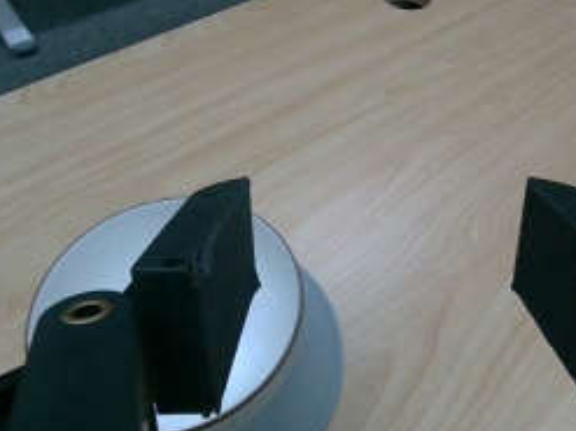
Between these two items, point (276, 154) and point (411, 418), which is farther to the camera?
point (276, 154)

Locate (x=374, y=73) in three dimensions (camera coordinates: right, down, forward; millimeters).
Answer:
(74, -120, 428)

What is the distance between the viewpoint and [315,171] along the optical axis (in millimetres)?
362

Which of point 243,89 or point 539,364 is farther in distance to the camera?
point 243,89

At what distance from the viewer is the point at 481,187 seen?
34.6cm

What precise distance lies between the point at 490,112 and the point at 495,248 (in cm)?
13.4

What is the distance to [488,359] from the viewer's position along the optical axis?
26.8 centimetres

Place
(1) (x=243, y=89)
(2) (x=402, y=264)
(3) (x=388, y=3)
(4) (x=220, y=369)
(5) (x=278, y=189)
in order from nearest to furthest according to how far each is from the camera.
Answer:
(4) (x=220, y=369), (2) (x=402, y=264), (5) (x=278, y=189), (1) (x=243, y=89), (3) (x=388, y=3)

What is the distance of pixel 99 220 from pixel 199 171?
72mm

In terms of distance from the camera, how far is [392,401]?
258 millimetres

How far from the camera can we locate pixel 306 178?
1.175ft

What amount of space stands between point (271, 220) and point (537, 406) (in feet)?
0.635

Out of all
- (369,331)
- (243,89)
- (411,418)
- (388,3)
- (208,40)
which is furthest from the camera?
(388,3)

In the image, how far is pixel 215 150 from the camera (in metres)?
0.379

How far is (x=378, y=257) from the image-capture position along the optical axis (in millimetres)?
314

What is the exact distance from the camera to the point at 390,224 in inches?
12.97

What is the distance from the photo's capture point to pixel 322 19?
0.481 metres

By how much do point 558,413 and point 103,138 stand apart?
1.145 ft

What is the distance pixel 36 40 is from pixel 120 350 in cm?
176.1

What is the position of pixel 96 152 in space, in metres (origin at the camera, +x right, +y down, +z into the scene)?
(-0.134, -0.044, 0.382)

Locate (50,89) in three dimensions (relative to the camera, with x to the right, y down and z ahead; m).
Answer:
(-0.184, -0.098, 0.427)

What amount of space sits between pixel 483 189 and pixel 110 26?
1562mm

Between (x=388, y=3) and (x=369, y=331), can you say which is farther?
(x=388, y=3)
